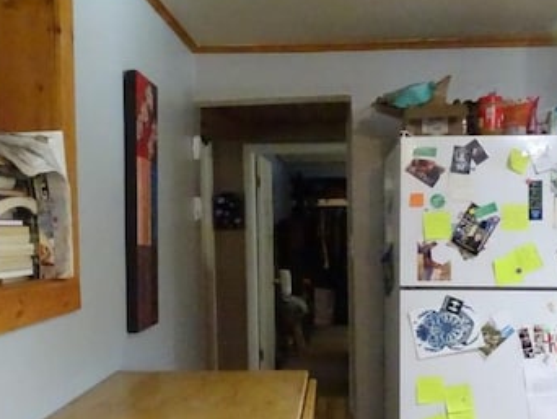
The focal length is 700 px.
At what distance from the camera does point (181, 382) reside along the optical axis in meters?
1.90

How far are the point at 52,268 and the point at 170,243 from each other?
1141 millimetres

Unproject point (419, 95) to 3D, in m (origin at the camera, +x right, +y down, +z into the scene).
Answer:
(0.54, -0.43, 2.75)

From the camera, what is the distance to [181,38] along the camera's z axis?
3.03 metres

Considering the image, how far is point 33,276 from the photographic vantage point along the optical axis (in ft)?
5.27

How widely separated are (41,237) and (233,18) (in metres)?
1.56

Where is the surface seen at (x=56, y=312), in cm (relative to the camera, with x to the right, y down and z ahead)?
(-52, 24, 159)

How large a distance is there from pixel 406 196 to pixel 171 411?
1.29m

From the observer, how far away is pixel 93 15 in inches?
77.3

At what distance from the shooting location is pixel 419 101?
2.74 meters

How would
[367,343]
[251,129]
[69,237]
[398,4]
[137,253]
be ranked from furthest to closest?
[251,129], [367,343], [398,4], [137,253], [69,237]

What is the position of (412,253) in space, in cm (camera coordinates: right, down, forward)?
(48, 16, 255)

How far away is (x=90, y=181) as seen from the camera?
189cm

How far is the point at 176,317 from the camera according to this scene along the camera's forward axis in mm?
2869

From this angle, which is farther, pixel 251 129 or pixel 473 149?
pixel 251 129

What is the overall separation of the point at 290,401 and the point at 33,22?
109cm

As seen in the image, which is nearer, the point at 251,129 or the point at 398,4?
the point at 398,4

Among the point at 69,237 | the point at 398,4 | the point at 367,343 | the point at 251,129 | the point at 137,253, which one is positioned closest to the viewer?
the point at 69,237

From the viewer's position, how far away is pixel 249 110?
369cm

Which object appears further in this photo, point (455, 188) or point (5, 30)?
point (455, 188)

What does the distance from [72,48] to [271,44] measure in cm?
164

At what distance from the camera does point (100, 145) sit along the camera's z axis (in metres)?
1.97

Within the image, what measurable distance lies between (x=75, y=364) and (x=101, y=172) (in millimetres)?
552
